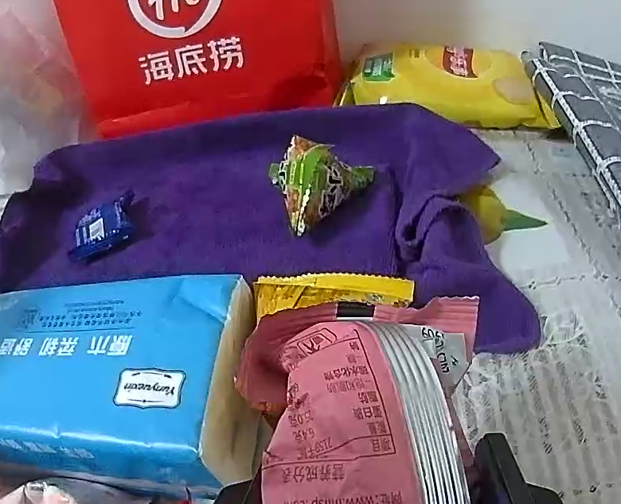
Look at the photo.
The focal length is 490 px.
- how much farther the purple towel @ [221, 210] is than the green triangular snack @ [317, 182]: 2.3 inches
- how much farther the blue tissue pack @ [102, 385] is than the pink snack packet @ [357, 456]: 3.6 inches
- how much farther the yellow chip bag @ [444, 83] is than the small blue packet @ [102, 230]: 2.2 inches
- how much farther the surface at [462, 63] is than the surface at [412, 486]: 12.9 inches
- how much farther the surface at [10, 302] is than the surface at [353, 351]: 5.0 inches
